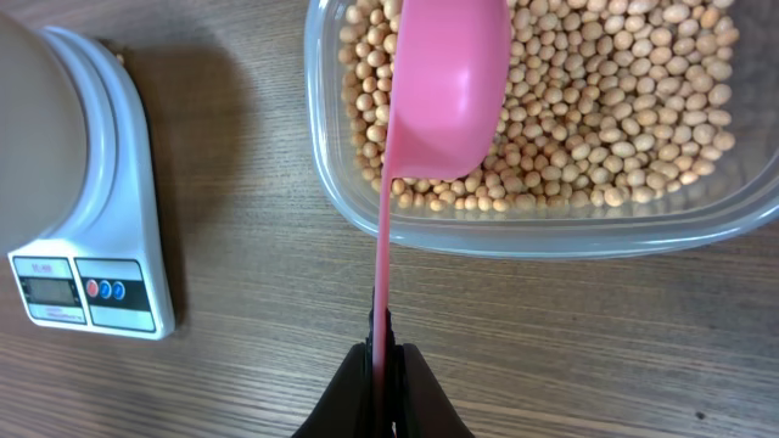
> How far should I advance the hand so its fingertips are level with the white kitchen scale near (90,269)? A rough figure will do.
17 centimetres
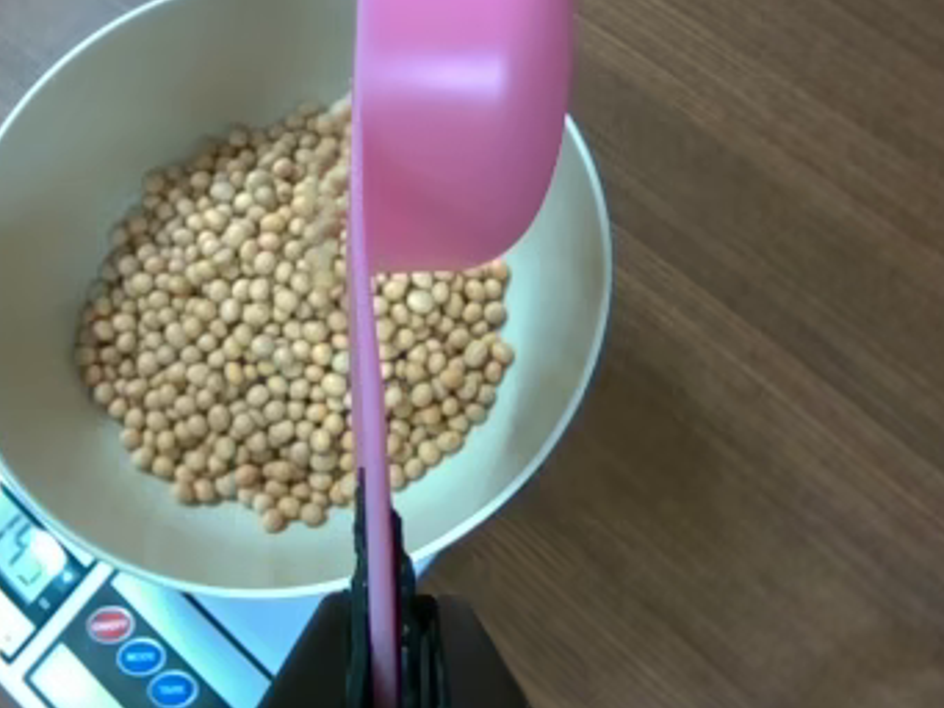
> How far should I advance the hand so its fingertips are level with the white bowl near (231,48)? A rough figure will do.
21 centimetres
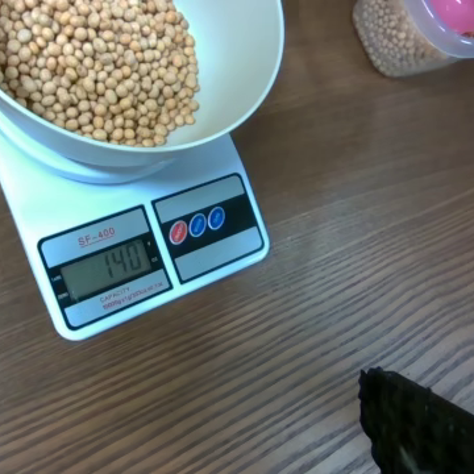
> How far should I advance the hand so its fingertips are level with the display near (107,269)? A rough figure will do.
15 centimetres
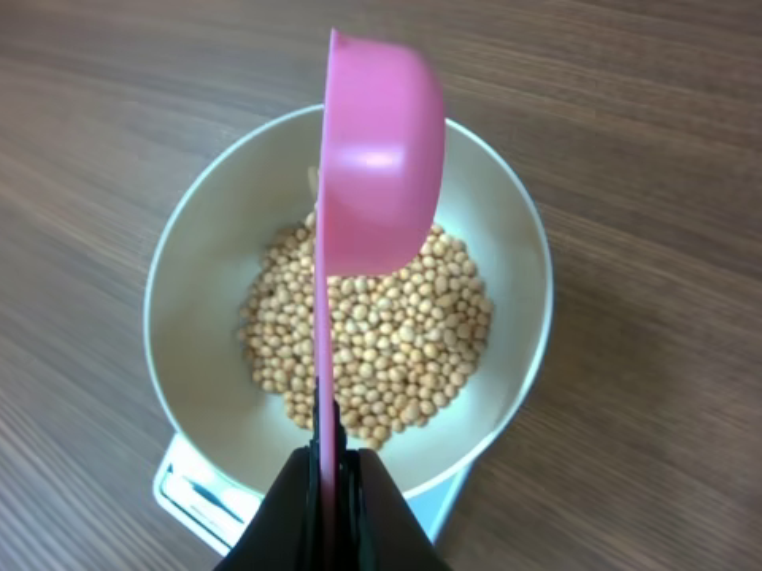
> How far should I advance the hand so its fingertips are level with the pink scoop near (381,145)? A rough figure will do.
5 centimetres
